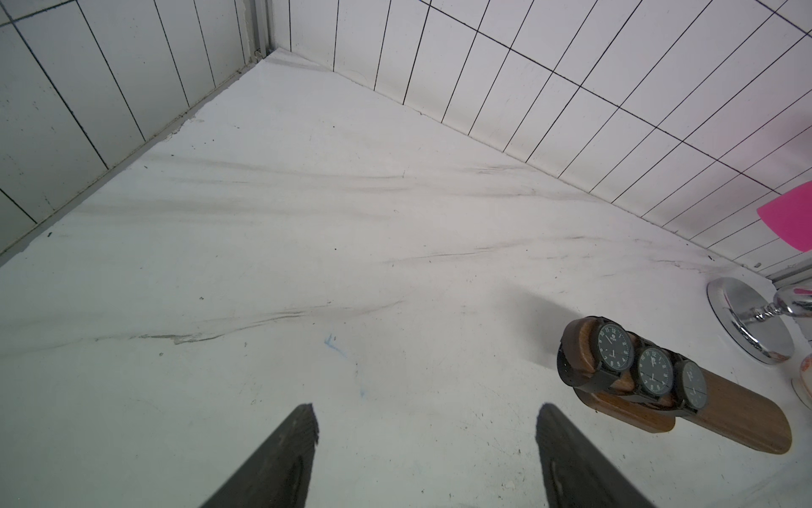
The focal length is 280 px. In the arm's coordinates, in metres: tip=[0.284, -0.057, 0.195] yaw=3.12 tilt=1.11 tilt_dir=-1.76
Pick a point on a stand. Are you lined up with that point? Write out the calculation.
Stand: at (743, 418)
Going straight down, the gripper lands at: (349, 448)
Offset right in the image ≈ 0.357 m
Offset up in the image ≈ 0.024 m
Image right, in the arm's axes = (cos(yaw), sin(yaw)) = (cos(3.12), sin(3.12)) = (-1.000, 0.022)
Image up, in the arm's axes = (-sin(yaw), cos(yaw)) = (-0.022, -1.000)
Move = offset right × image right + offset up × image up = 0.357 × (-1.000, 0.022) + 0.024 × (-0.022, -1.000) = (-0.358, -0.016) m
New position = tip + move = (0.284, -0.057) + (-0.358, -0.016) = (-0.074, -0.073) m
Length of the move = √((-0.358)² + (-0.016)²) = 0.358 m
Lined up (within 0.02 m)? 0.358 ≥ 0.02, so no
